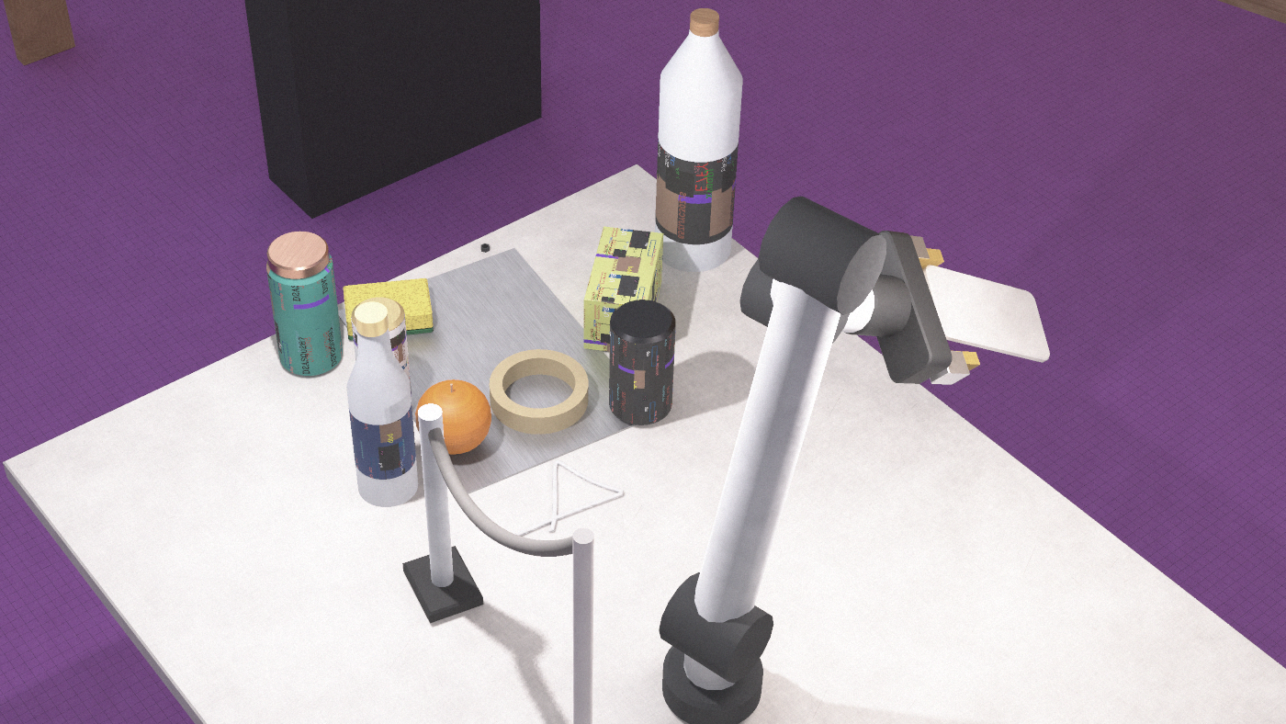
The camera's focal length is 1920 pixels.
Could you estimate how far the bottle @ (380, 414) is from the camera (feet)? Use a full sentence.
In this image, the depth of the bottle @ (380, 414) is roughly 6.0 feet.

what is distance of the jar @ (304, 303) to the camera
Report lengths in feet. Use a full sentence.
The jar @ (304, 303) sits 6.4 feet from the camera.

Tell me the distance from the camera to the surface at (1054, 21). Report lengths in feet. Use a full sentence.
Along the camera's viewing axis, the surface at (1054, 21) is 13.5 feet out.

Out of the surface at (430, 392) and the surface at (705, 581), which one is the farther away? Use a full sentence.
Of the pair the surface at (430, 392) and the surface at (705, 581), the one farther out is the surface at (430, 392).

